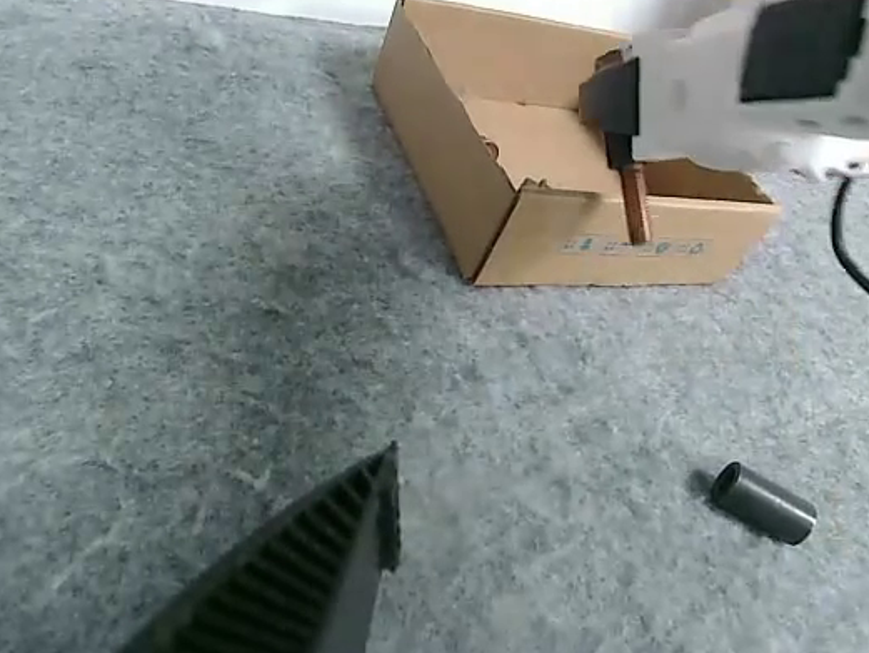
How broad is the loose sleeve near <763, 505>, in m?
0.019 meters
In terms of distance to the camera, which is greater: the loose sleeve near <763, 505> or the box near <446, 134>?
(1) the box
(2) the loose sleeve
(1) the box
